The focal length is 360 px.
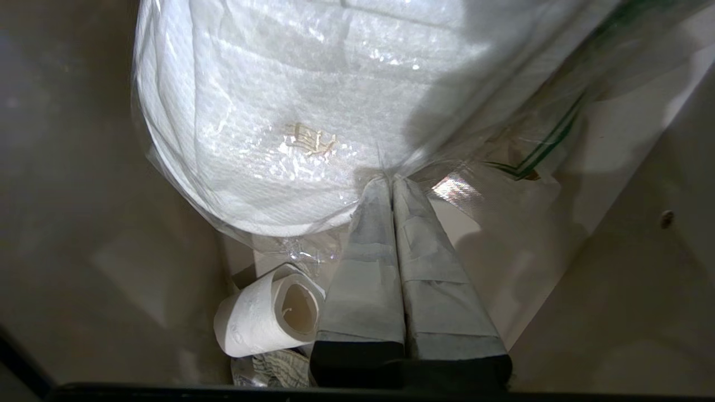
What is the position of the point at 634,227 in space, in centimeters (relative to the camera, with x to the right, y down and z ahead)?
(13.6, 1.1, 17.6)

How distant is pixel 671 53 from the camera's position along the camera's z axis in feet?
0.482

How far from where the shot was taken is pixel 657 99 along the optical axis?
159 mm

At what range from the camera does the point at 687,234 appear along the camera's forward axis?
144mm

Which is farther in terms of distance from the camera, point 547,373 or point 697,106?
point 547,373

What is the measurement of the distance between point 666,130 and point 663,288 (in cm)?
7.3

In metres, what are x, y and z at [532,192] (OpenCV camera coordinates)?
(0.100, -0.007, 0.206)

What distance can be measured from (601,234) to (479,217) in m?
0.066

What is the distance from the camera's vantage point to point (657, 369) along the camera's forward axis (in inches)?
5.64

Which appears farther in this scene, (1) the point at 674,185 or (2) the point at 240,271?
(2) the point at 240,271

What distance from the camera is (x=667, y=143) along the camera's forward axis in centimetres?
16.4

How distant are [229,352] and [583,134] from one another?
341 mm

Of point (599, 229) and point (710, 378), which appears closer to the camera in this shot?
point (710, 378)

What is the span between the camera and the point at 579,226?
209 mm

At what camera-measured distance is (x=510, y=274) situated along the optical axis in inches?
9.61

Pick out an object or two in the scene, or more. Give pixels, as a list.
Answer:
- slipper [268, 111]

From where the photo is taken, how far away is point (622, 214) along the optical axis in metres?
0.186

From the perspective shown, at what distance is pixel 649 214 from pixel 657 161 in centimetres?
2.5
